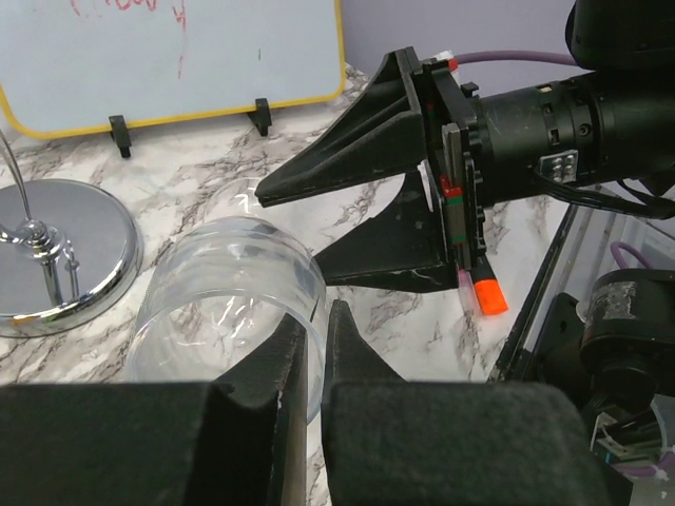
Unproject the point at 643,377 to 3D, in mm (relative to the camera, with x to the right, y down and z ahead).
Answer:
(201, 79, 271)

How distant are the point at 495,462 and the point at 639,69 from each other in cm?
22.7

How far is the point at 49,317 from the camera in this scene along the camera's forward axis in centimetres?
30.9

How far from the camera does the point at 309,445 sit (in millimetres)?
97

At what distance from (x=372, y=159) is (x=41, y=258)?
29.7 centimetres

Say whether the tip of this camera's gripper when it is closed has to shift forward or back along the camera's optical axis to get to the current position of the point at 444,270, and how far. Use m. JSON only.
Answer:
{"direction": "forward", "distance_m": 0.064}

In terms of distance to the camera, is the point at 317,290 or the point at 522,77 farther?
the point at 522,77

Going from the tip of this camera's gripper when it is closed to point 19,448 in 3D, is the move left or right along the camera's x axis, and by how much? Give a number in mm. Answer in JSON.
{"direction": "left", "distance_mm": 18}

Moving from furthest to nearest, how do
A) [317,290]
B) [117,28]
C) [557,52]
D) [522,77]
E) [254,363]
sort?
1. [522,77]
2. [557,52]
3. [117,28]
4. [317,290]
5. [254,363]

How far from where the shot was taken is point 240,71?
448 mm

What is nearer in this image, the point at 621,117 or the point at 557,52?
the point at 621,117

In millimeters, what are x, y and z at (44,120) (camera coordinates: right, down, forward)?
(-278, -129, 384)

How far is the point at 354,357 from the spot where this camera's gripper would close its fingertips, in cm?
5.7

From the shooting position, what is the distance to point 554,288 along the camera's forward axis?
0.456 meters

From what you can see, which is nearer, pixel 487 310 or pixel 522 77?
pixel 487 310

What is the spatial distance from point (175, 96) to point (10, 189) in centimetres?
17.4

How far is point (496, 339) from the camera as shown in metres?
0.404

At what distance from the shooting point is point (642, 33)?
16.2 centimetres

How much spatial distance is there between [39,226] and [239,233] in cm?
24.9

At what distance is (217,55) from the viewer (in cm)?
43.3

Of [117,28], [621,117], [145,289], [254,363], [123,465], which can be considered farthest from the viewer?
[117,28]

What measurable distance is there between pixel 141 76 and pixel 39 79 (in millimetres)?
86

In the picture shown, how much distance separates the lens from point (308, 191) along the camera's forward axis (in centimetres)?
18.6

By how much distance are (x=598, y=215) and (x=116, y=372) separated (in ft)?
1.891

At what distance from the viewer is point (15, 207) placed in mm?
344

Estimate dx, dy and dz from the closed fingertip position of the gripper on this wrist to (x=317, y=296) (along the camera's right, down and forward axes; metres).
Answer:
(-0.002, -0.004, 0.013)

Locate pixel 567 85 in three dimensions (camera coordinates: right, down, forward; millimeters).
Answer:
(110, -83, 197)
